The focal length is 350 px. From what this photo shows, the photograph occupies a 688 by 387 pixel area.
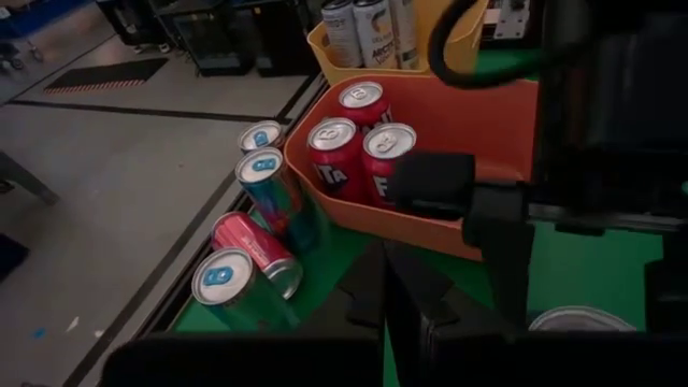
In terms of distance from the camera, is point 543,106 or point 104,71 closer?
point 543,106

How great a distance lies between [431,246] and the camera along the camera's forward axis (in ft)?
1.26

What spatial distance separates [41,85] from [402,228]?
194.67 inches

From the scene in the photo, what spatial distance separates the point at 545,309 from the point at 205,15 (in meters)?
2.93

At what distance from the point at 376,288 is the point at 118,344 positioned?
173.2 cm

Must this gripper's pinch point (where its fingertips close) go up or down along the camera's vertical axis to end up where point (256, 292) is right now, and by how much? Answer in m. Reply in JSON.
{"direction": "down", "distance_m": 0.059}

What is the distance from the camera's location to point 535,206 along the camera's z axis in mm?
168

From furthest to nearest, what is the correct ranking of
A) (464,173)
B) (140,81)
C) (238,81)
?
(140,81) > (238,81) > (464,173)

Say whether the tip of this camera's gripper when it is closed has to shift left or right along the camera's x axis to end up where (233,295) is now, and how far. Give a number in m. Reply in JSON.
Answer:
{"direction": "left", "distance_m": 0.096}

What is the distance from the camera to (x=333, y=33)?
587 mm

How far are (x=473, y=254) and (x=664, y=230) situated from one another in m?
0.21

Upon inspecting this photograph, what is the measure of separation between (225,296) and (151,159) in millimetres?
2377

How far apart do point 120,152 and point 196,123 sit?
568 millimetres

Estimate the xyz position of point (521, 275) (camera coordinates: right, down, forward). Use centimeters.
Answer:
(7.8, 3.5, 15.5)

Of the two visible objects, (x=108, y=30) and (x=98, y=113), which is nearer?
(x=98, y=113)

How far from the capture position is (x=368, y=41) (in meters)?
0.57

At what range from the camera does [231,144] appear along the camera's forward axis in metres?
2.18

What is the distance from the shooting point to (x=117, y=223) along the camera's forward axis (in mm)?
1925

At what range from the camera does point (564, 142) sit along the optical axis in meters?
0.14

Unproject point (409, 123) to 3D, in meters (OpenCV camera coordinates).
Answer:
(0.086, -0.102, 0.480)

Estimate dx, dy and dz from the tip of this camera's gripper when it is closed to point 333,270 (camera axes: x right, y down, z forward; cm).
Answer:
(-2.5, 6.9, 30.9)

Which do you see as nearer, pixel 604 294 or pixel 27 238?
pixel 604 294

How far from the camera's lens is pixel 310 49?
2.50 metres

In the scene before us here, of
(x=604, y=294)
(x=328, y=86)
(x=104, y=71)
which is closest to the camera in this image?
(x=604, y=294)

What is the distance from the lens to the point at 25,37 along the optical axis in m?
4.21

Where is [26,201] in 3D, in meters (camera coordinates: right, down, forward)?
(-2.132, 0.031, 2.292)

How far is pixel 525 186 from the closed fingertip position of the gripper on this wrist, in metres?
0.10
